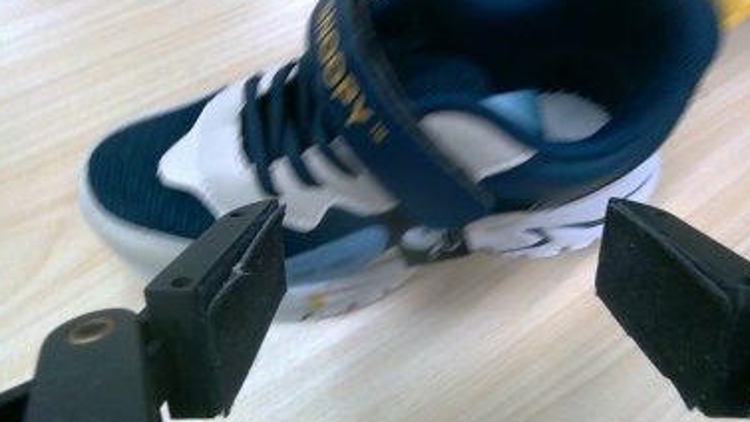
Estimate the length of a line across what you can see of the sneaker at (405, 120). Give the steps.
Actual size ≈ 19.1 cm
Endpoints: (85, 207), (717, 37)
Apparent size = √((717 − 85)² + (207 − 37)²) = 654 px
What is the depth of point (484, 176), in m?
0.114
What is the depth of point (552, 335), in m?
0.176
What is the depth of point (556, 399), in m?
0.167
